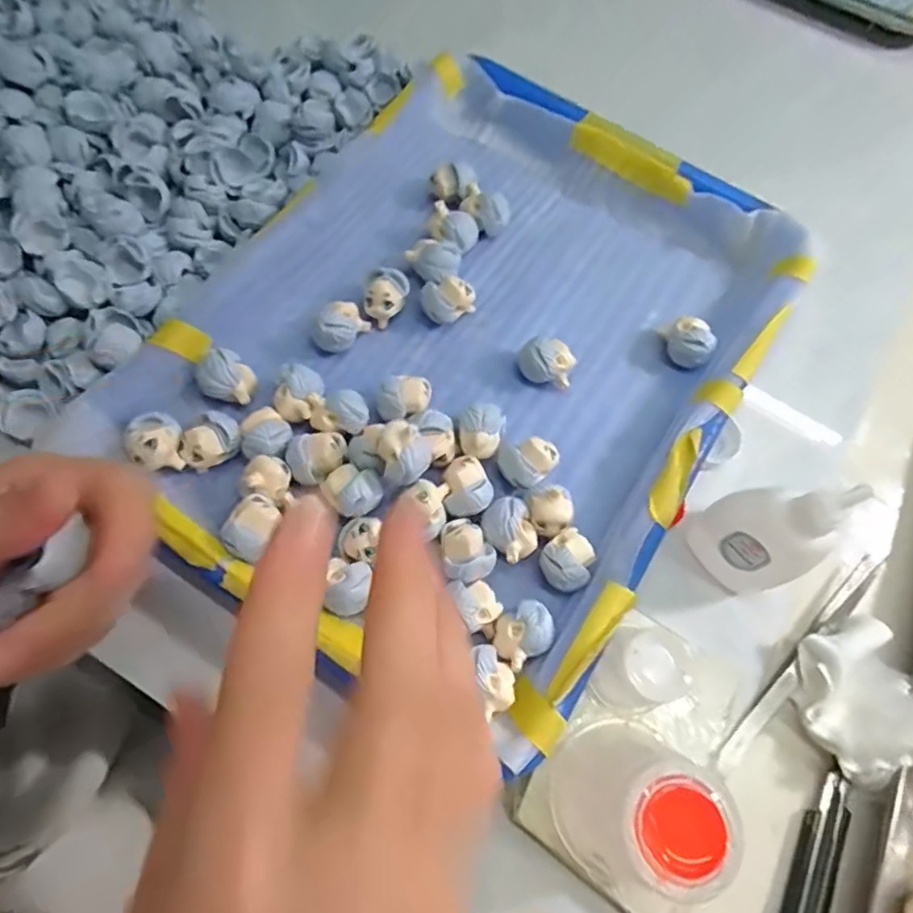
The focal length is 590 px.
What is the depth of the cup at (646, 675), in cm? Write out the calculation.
Endpoints: (590, 678), (691, 678)
True size ~ 4.2 cm
Size in pixels = 691 - 590 = 101 px
Depth = focal length * true size / size in pixels = 590 * 4.2 / 101 = 24.5 cm
